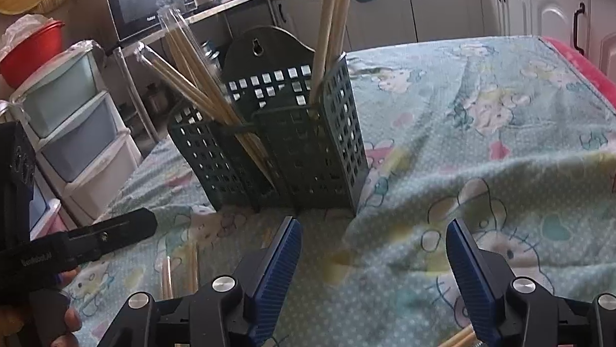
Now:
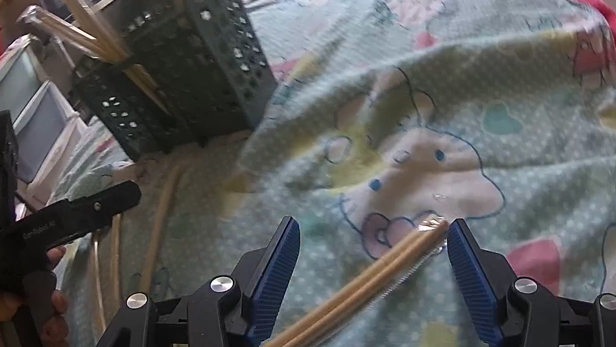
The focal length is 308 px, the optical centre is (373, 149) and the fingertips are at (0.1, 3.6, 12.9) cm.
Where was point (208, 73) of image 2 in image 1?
[324, 158]
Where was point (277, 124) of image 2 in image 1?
[379, 212]
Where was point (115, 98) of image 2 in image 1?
[214, 153]
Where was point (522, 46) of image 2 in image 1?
[576, 167]
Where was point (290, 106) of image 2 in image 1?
[389, 197]
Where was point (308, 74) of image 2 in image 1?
[401, 169]
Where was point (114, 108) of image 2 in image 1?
[210, 160]
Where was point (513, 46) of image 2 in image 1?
[570, 166]
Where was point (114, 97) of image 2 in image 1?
[214, 152]
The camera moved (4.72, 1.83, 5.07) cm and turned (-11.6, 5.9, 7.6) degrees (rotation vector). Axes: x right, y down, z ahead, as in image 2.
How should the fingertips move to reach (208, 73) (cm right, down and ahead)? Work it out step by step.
In image 1: (324, 158)
Lens distortion: too large to triangulate
Depth ~ 18.2 cm
Right of the camera ~ -11.2 cm
Down from the camera ~ -5.1 cm
From the fingertips = (right, down, depth) - fingertips = (-11.2, -5.1, 18.2) - (0.1, 3.6, 12.9) = (-11.3, -8.7, 5.3) cm
Is that point where the fingertips would close? no
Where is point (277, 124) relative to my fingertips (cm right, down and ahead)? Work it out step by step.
In image 1: (379, 212)
Lens distortion: small
Corrected for the turn = (379, 212) rotated by (11.6, -5.9, -7.6) degrees = (351, 150)
Parallax in x = 351 - 277 = 74 px
Pixels from centre = 351 - 373 = -22 px
Depth = (focal length * move right - pixels from centre * move ahead) / parallax = (308 * 4.72 - (-22) * 5.07) / 74 = (1453.76 - (-111.54)) / 74 = 1565.3 / 74 = 21.2 cm
Right of the camera ~ -6.8 cm
Down from the camera ~ -1.8 cm
From the fingertips = (right, down, depth) - fingertips = (-6.8, -1.8, 21.2) - (0.1, 3.6, 12.9) = (-6.9, -5.4, 8.3) cm
Is that point where the fingertips would close? no
